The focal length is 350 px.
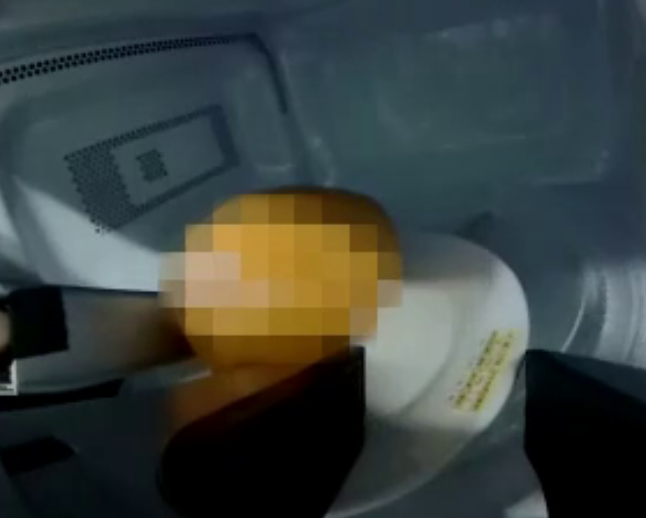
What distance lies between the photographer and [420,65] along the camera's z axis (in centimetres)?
23.3

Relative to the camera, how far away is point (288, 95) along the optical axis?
12.18 inches

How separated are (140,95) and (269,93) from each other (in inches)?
4.49

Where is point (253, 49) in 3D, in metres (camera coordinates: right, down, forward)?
(-0.070, -0.175, 0.280)

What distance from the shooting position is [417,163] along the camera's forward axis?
280 millimetres

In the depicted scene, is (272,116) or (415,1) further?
(272,116)

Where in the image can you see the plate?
[459,361]

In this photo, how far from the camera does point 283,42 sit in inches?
11.19

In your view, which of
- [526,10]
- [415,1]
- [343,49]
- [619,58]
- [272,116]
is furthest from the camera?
[272,116]

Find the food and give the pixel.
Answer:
[290,267]

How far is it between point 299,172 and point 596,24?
0.278 m

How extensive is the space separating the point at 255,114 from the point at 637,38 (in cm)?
29.5

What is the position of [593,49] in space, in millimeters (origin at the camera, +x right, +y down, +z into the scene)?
(167, -132, 150)

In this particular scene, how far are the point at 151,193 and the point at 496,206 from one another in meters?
0.246

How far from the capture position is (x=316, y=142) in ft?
1.072

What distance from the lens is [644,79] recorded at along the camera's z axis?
9.7 centimetres

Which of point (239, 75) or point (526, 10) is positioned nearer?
point (526, 10)

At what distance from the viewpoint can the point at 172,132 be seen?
0.861ft

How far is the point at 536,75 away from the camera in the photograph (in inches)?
7.33
